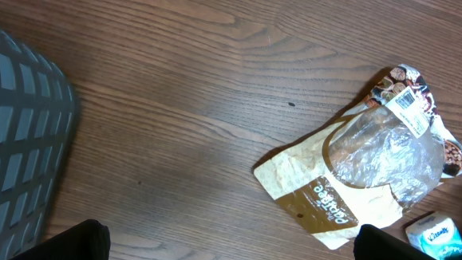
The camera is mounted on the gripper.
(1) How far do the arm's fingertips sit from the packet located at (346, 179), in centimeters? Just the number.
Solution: 22.3
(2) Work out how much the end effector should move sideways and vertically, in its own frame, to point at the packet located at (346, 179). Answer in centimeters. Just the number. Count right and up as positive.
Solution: [12.6, -8.5]
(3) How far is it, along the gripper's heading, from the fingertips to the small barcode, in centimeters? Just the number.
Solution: 21.0
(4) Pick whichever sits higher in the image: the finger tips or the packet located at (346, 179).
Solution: the packet located at (346, 179)
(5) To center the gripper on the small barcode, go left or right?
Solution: right
